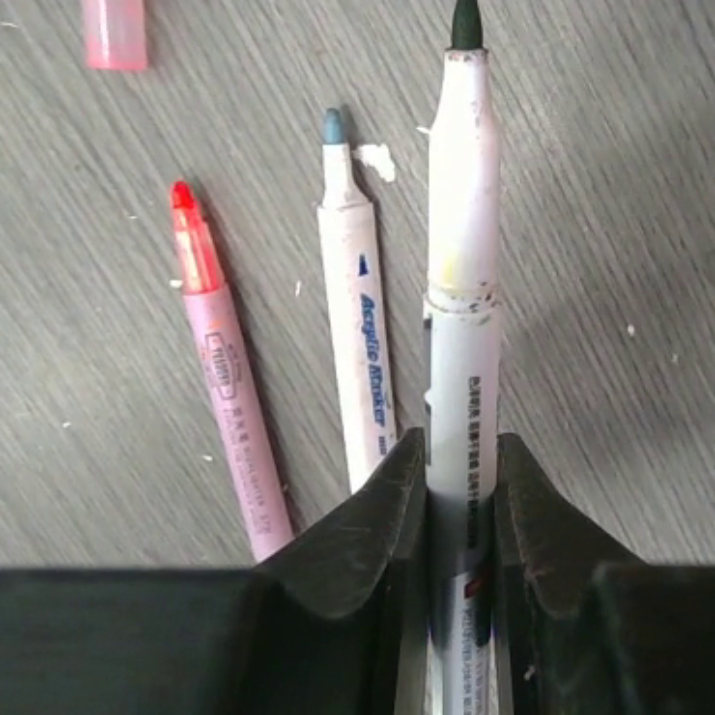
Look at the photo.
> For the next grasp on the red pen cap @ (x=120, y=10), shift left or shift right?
Left.
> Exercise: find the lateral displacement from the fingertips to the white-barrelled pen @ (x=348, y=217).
25 mm left.
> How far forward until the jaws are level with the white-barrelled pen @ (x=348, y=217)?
47 mm.
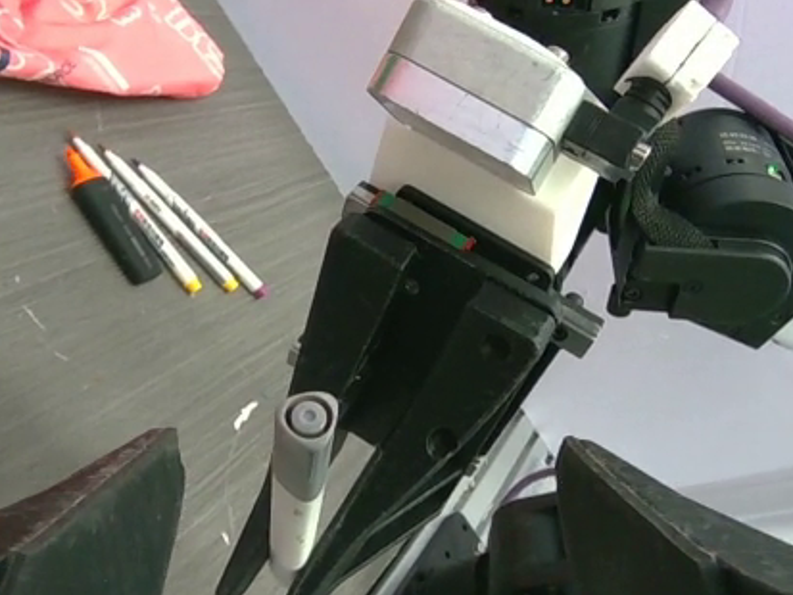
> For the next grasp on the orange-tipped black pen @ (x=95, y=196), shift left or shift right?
Left.
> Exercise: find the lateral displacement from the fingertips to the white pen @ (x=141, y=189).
164 mm left.
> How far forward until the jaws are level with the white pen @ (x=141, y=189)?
341 mm.
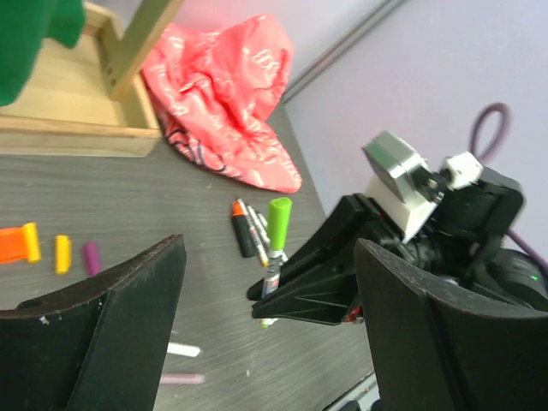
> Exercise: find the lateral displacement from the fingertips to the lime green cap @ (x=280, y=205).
6 mm right.
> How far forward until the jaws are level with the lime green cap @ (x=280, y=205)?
57 mm.
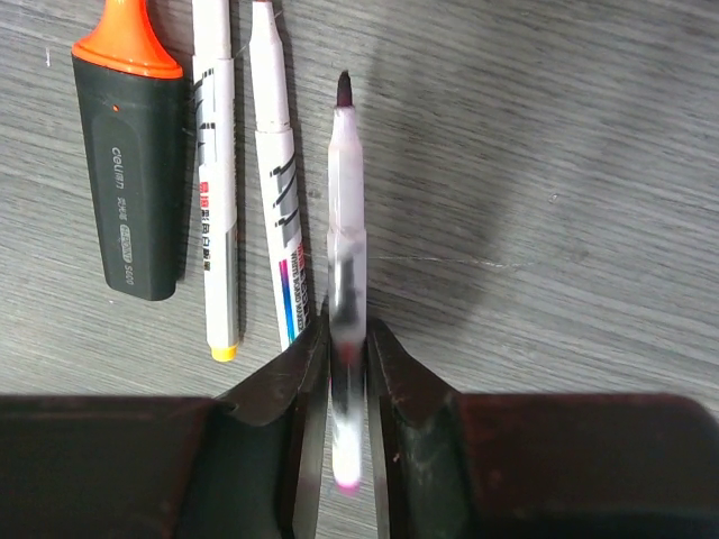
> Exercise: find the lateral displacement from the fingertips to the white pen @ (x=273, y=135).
18 mm left.
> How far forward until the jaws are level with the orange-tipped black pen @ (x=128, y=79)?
22 mm.
